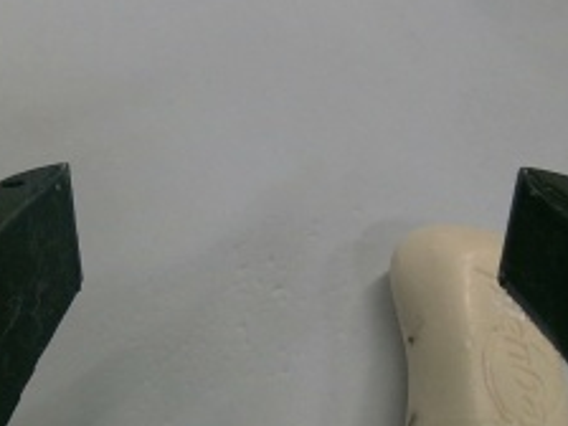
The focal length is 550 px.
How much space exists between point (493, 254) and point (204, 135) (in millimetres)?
98

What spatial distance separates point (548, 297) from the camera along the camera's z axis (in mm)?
94

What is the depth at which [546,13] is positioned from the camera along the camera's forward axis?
276 millimetres

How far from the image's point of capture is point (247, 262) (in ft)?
0.550

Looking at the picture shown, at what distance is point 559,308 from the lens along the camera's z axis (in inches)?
3.59

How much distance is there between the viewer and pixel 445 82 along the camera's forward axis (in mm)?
231

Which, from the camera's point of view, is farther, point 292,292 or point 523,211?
point 292,292

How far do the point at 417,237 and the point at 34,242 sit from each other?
112mm

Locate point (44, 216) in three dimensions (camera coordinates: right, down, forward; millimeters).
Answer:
(-39, 1, 87)

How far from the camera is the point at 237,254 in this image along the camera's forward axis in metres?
0.168

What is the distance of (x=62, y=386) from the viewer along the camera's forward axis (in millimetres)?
137

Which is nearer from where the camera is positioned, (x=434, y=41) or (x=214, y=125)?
(x=214, y=125)

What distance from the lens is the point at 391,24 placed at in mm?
242

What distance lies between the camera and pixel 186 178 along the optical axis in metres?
0.176

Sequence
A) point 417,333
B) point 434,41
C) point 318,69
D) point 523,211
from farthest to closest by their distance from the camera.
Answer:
point 434,41 → point 318,69 → point 417,333 → point 523,211

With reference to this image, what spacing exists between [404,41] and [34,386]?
0.632ft

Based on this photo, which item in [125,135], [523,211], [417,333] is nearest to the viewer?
[523,211]

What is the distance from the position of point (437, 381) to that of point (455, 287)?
25 mm

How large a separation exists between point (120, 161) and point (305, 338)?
0.261 feet

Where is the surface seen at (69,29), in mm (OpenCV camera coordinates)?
(-77, -66, 193)

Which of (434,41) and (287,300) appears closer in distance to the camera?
(287,300)

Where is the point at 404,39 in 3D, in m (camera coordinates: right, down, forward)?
(0.051, -0.075, 0.239)

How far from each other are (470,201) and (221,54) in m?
0.107
